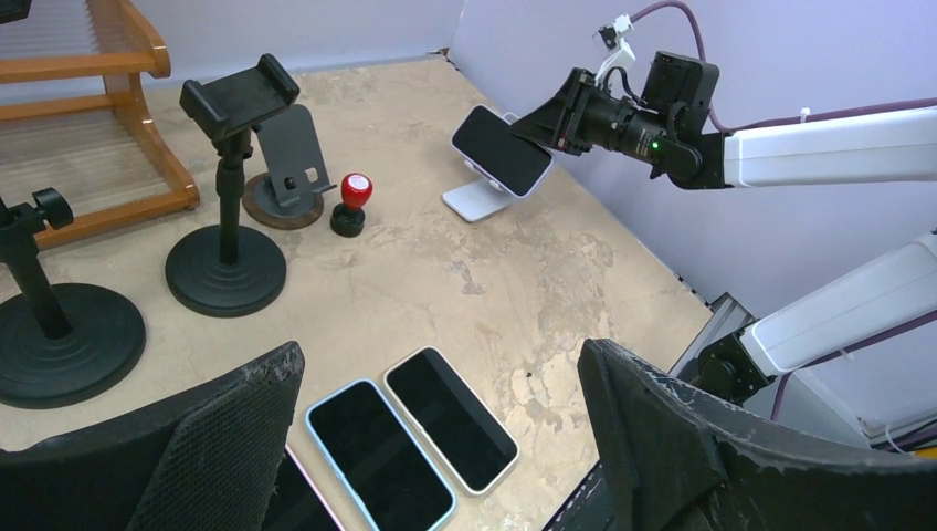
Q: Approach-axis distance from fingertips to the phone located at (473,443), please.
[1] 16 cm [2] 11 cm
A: [2]
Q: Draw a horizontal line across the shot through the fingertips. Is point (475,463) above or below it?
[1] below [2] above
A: [1]
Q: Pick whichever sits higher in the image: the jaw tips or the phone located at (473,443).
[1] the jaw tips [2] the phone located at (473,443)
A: [1]
